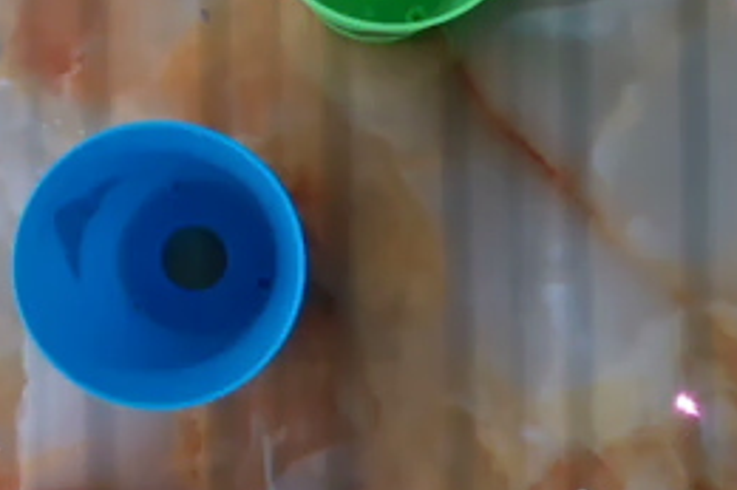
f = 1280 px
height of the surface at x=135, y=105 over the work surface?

0.0cm

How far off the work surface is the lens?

41.9cm

